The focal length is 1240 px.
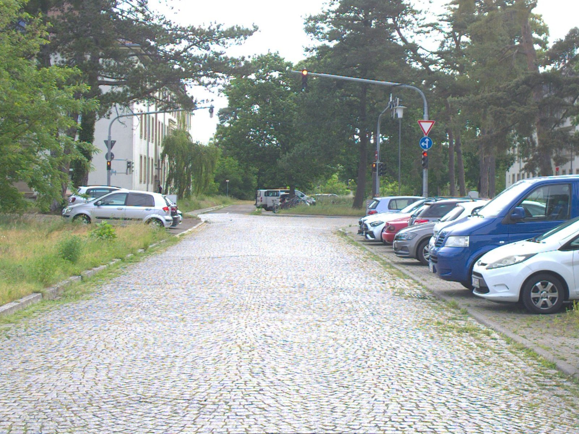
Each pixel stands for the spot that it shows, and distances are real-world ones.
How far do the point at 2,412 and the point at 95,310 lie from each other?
7.86m

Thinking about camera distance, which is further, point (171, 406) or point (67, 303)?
point (67, 303)

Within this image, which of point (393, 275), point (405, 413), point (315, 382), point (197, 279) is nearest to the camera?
point (405, 413)

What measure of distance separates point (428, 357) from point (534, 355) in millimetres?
1619

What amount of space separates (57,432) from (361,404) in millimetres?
2239

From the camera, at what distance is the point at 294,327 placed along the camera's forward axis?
561 inches

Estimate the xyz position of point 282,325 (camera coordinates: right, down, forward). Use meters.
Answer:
(-0.09, 1.25, 14.38)

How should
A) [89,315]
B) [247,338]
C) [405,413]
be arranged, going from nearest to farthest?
[405,413]
[247,338]
[89,315]

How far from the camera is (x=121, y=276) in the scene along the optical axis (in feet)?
75.9

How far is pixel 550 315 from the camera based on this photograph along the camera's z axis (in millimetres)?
17013

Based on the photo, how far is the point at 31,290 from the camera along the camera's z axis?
57.5 feet

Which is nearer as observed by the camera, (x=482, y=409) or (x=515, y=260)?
(x=482, y=409)

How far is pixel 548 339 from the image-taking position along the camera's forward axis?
14.2 meters

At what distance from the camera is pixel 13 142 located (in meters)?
40.4

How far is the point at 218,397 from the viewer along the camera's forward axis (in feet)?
30.1

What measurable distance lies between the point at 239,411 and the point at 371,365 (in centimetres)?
260

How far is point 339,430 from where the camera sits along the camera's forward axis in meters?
8.15

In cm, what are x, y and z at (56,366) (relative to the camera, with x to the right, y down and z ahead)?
(-206, 131, 1099)

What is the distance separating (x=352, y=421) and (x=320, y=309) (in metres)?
8.16

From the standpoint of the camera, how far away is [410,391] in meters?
9.71

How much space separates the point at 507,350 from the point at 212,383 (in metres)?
4.65

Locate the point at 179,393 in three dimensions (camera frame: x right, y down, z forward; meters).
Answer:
(-0.83, 1.32, 9.35)
